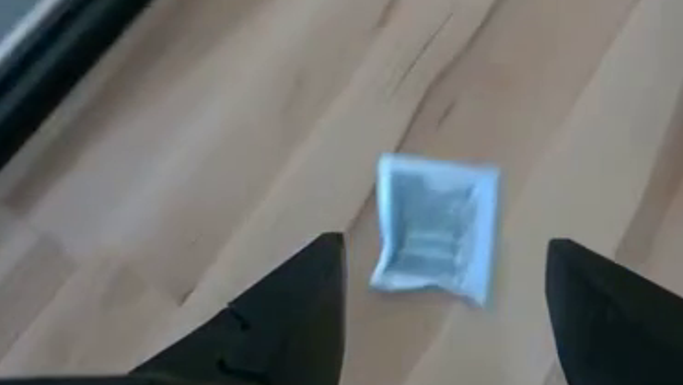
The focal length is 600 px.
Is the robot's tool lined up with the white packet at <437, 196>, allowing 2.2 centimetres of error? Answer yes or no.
no
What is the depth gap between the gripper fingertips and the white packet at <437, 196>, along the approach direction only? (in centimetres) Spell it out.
thirteen centimetres
